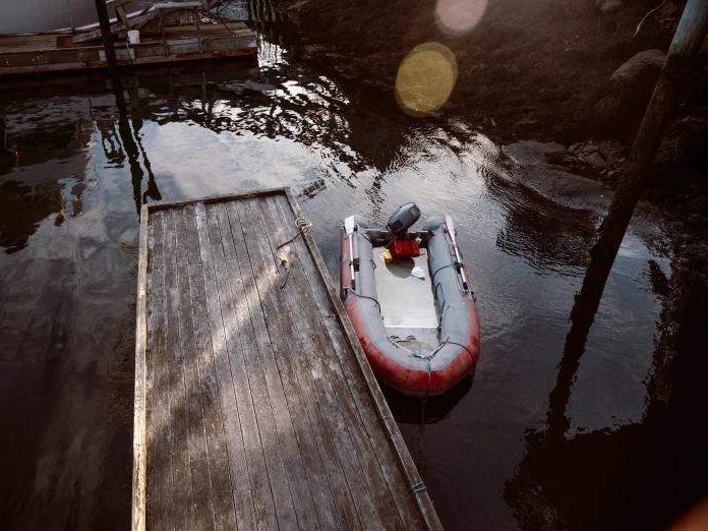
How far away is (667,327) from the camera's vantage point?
7.54 m

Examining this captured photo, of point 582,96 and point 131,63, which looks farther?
point 131,63

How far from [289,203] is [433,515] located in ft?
16.7

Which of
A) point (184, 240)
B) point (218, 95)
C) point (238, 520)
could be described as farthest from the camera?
point (218, 95)

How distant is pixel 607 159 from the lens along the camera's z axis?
38.4 ft

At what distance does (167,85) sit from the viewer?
1701 centimetres

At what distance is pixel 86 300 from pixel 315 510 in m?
5.90

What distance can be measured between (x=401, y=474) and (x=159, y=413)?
7.32 feet

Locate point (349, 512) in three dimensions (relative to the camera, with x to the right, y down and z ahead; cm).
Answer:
(-4, 191, 347)

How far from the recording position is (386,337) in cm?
599

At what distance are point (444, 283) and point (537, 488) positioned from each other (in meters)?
2.98

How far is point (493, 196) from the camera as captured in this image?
11101 mm

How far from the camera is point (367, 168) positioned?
1220 cm

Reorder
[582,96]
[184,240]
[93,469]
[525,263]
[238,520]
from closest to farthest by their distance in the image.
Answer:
[238,520] < [93,469] < [184,240] < [525,263] < [582,96]

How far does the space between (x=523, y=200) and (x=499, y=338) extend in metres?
4.87

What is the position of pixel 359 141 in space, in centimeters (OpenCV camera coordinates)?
(17, -375, 1362)

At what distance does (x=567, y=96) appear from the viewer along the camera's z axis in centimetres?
1422

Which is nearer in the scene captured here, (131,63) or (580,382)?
(580,382)

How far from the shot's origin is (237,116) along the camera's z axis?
14951mm

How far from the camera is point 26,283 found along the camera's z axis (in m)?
7.71

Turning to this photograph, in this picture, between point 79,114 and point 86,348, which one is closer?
point 86,348

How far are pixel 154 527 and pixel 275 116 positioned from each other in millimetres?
13708

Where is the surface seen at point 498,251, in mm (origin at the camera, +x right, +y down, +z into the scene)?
(2969, -280, 9270)
